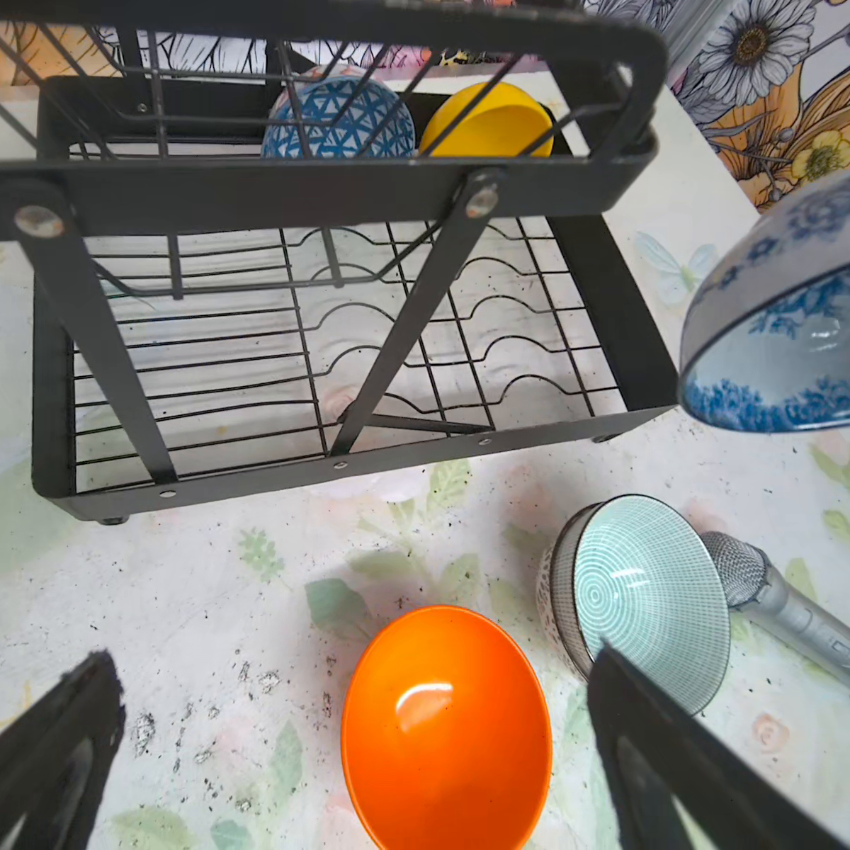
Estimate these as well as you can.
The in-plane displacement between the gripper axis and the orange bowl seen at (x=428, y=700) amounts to 4cm to the right and 18cm down.
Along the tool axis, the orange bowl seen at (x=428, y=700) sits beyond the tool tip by 12cm.
